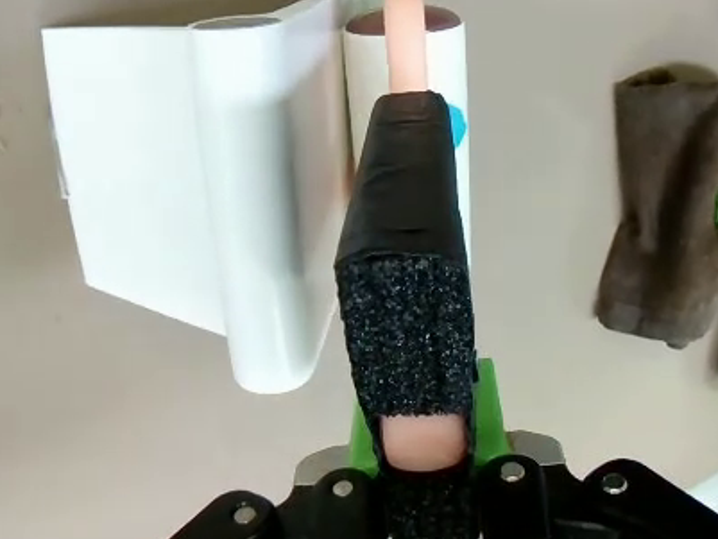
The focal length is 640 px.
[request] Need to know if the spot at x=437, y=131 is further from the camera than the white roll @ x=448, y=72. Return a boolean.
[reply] False
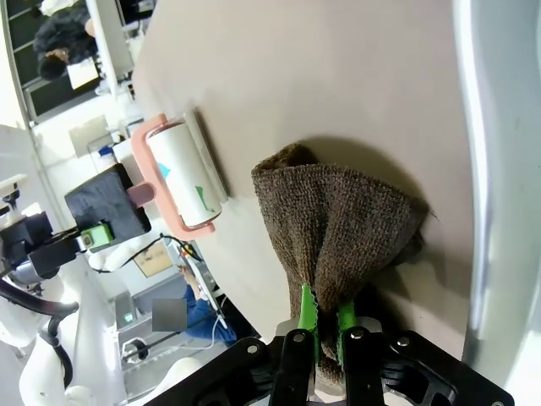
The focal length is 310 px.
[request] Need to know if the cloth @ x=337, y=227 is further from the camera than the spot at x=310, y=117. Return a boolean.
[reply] False
